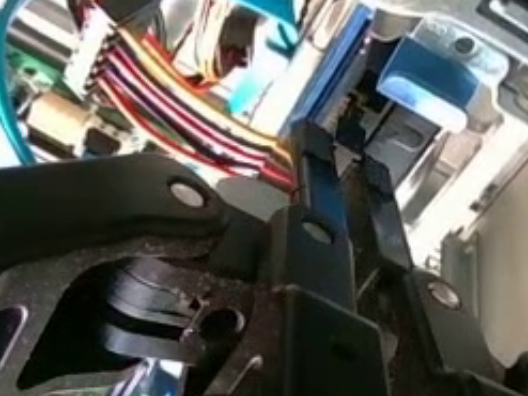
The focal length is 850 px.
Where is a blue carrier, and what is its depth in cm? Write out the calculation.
Pixel: (422, 82)
Edge pixels: (388, 61), (470, 106)
Size in pixels = √((470 - 388)² + (106 - 61)²) = 94 px
Physical size ≈ 1.6 cm
Depth = focal length × physical size / size in pixels = 850 × 1.6 / 94 = 14.5 cm
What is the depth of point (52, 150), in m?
0.35
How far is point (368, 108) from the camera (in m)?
0.16
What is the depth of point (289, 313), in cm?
9.5
